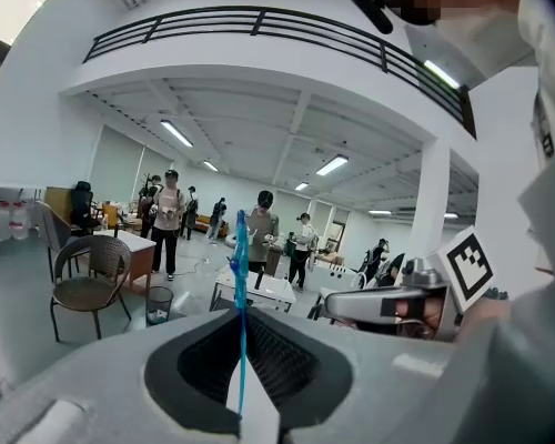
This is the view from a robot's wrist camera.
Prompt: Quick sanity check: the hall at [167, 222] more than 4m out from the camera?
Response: No

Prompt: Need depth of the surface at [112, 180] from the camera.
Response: About 2.95m.

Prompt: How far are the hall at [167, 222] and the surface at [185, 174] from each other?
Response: Around 3.21m, point to point.

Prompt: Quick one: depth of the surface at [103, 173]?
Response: Roughly 2.61m.

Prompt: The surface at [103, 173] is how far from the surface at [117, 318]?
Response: roughly 3.89m

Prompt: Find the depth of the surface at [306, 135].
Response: 2.76m from the camera.

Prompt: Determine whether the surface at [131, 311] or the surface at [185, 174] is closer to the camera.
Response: The surface at [131, 311], by the look of it.

